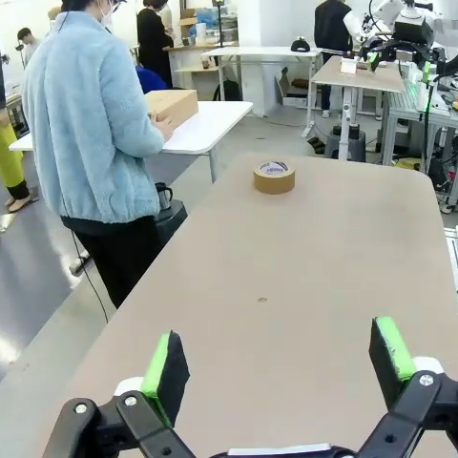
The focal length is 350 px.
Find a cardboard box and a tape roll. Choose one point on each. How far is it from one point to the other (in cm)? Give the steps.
Cardboard box: pixel (178, 105), depth ≈ 136.1 cm
Tape roll: pixel (274, 176), depth ≈ 85.6 cm
Gap in the image plane ≈ 53.5 cm
Depth gap = 136.1 − 85.6 = 50.5 cm
Distance = √(gap in the image plane² + depth gap²) = √(53.5² + 50.5²) = 73.6 cm
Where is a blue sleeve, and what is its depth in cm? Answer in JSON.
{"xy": [135, 137], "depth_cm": 78.3}
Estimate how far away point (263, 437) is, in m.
0.398
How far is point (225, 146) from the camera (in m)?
3.440
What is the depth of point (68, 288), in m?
1.810
